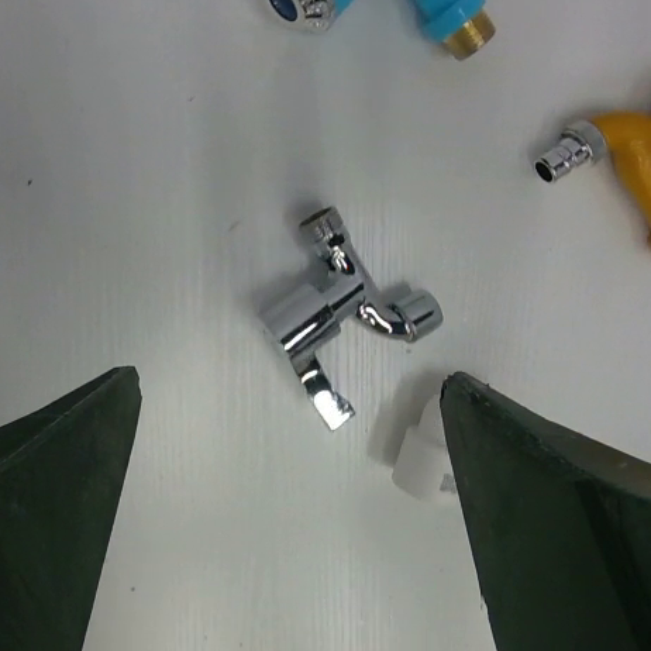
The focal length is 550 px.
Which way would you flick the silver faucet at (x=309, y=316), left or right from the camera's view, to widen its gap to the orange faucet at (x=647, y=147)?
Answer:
left
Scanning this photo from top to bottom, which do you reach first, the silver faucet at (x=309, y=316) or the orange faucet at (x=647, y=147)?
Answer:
the orange faucet
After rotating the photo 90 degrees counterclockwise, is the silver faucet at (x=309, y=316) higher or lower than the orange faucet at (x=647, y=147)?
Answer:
lower
